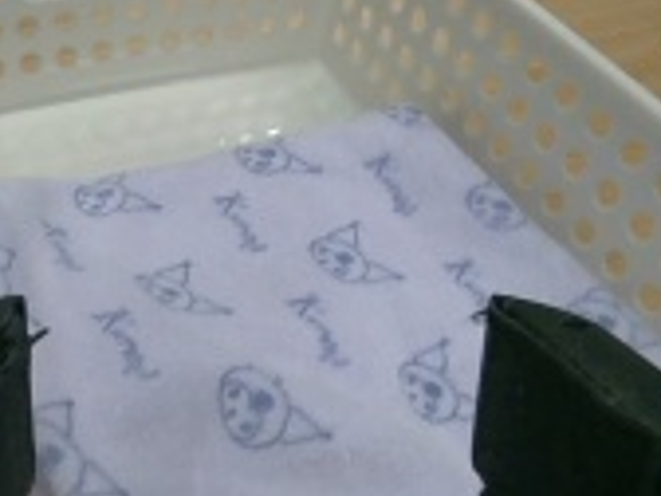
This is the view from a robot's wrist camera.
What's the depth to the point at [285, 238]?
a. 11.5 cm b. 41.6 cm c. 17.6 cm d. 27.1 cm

d

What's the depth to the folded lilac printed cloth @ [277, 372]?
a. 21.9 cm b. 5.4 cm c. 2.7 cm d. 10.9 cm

a

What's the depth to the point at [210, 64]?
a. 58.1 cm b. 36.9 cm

b

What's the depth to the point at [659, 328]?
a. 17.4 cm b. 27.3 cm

b

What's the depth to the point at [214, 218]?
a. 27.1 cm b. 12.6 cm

a

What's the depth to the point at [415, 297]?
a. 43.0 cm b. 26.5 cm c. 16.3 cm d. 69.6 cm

b

